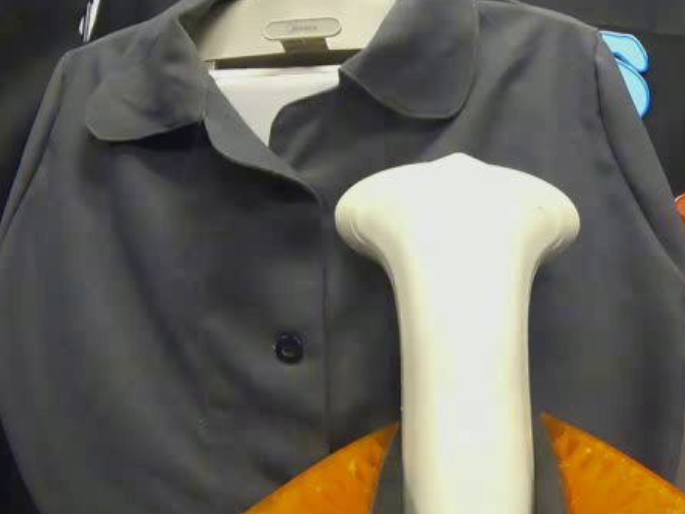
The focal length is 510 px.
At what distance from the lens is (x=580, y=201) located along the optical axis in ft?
0.889

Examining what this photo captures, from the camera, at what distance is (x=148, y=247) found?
286mm

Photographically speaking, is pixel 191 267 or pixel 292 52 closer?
pixel 191 267

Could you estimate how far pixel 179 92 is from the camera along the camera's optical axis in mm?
285

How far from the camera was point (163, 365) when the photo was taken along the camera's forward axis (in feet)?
0.916

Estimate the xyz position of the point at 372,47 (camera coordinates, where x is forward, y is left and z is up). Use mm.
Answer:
(262, -11, 133)

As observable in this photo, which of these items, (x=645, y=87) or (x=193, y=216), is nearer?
(x=193, y=216)

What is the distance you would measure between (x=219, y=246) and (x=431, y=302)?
16.9 cm

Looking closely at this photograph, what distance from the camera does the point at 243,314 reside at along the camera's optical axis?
27.5cm

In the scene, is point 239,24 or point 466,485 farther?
point 239,24

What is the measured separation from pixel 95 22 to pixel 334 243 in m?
1.307

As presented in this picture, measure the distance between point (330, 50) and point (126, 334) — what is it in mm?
236

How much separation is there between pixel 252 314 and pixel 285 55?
19.0cm

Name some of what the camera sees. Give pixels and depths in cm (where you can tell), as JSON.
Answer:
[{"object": "hanger", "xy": [297, 16]}, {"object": "steamer", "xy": [468, 441], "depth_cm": 11.3}, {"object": "dark shirt", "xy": [165, 288], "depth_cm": 28.2}]

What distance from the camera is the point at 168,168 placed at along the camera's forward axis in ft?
0.947

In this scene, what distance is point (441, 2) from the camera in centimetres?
27.9

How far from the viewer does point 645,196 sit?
0.853ft

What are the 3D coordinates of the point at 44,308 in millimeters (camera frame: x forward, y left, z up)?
(284, 194, -41)
